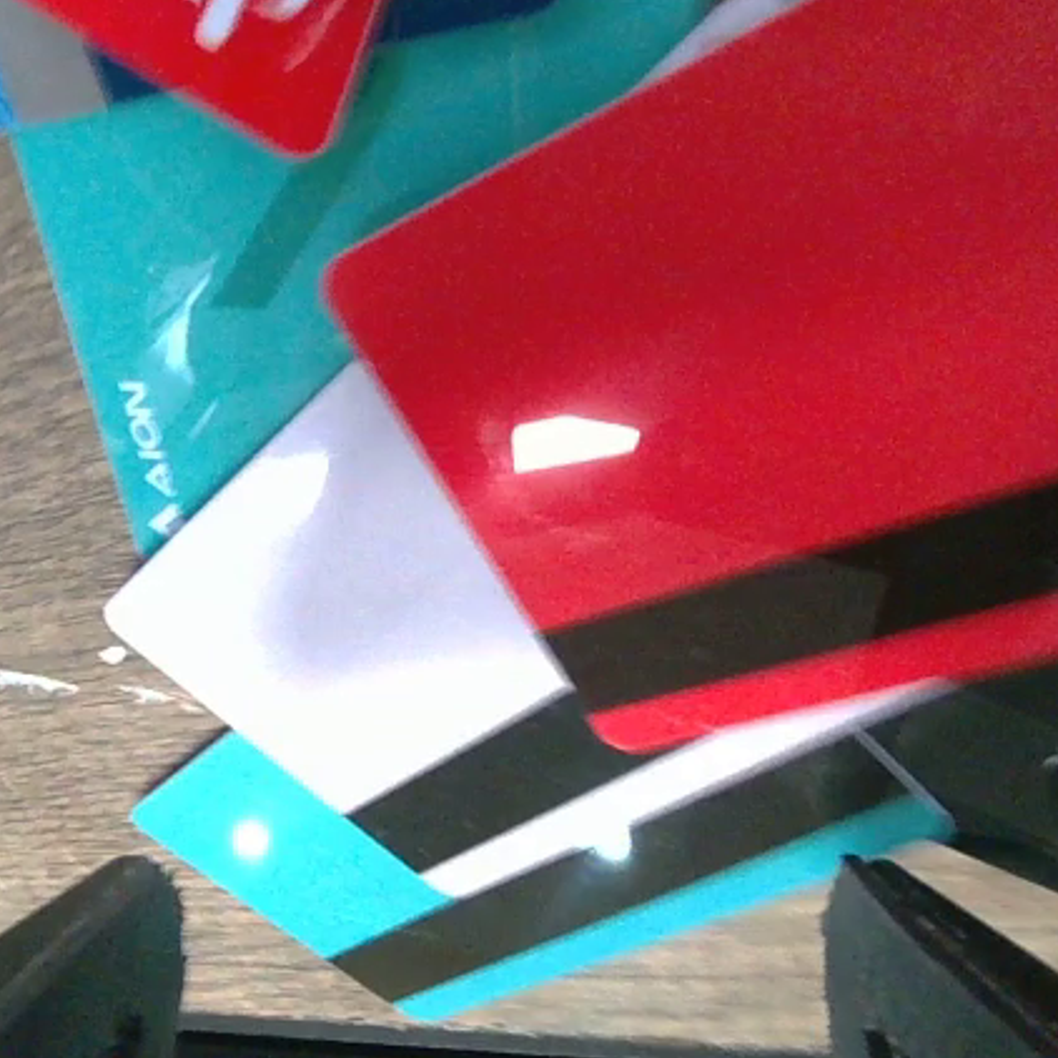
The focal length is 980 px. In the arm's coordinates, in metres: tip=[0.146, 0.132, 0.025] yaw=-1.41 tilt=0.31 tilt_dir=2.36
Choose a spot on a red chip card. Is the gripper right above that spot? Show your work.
Red chip card: at (261, 38)
Spot straight below the gripper: (542, 792)
Gap right in the picture: about -0.021 m
Gap up in the picture: about 0.074 m
Picture right, in the arm's axes = (cos(yaw), sin(yaw)) = (cos(-1.41), sin(-1.41)) = (0.160, -0.987)
Picture up, in the arm's axes = (-sin(yaw), cos(yaw)) = (0.987, 0.160)
Move = gap right * picture right + gap up * picture up = -0.021 * (0.160, -0.987) + 0.074 * (0.987, 0.160) = (0.070, 0.033) m
Goal = tip + move = (0.146, 0.132) + (0.070, 0.033) = (0.216, 0.165) m
Distance to move = sqrt(0.070^2 + 0.033^2) = 0.077 m
Lined up (within 0.02 m)? 0.077 >= 0.02, so no
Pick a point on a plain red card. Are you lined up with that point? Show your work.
Plain red card: at (936, 251)
Spot straight below the gripper: (542, 792)
Gap right in the picture: about 0.025 m
Gap up in the picture: about 0.063 m
Picture right, in the arm's axes = (cos(yaw), sin(yaw)) = (cos(-1.41), sin(-1.41)) = (0.160, -0.987)
Picture up, in the arm's axes = (-sin(yaw), cos(yaw)) = (0.987, 0.160)
Move = gap right * picture right + gap up * picture up = 0.025 * (0.160, -0.987) + 0.063 * (0.987, 0.160) = (0.066, -0.015) m
Goal = tip + move = (0.146, 0.132) + (0.066, -0.015) = (0.212, 0.117) m
Distance to move = sqrt(0.066^2 + (-0.015)^2) = 0.068 m
Lined up (within 0.02 m)? 0.068 >= 0.02, so no
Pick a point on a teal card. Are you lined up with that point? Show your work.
Teal card: at (189, 239)
Spot straight below the gripper: (542, 792)
Gap right in the picture: about -0.031 m
Gap up in the picture: about 0.059 m
Picture right, in the arm's axes = (cos(yaw), sin(yaw)) = (cos(-1.41), sin(-1.41)) = (0.160, -0.987)
Picture up, in the arm's axes = (-sin(yaw), cos(yaw)) = (0.987, 0.160)
Move = gap right * picture right + gap up * picture up = -0.031 * (0.160, -0.987) + 0.059 * (0.987, 0.160) = (0.053, 0.040) m
Goal = tip + move = (0.146, 0.132) + (0.053, 0.040) = (0.199, 0.172) m
Distance to move = sqrt(0.053^2 + 0.040^2) = 0.066 m
Lined up (within 0.02 m)? 0.066 >= 0.02, so no
